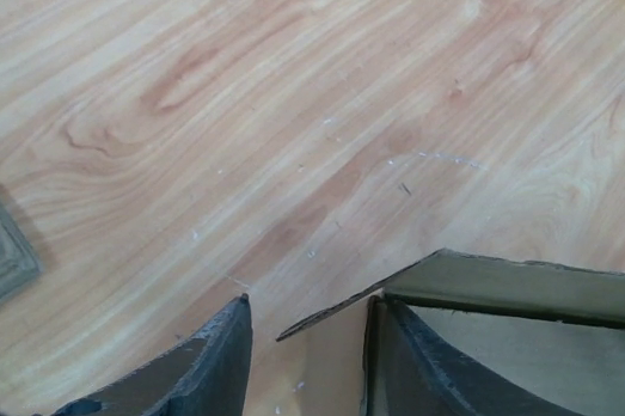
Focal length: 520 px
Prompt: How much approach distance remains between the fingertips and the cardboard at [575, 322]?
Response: About 7 mm.

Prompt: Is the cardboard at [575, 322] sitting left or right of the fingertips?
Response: Right.

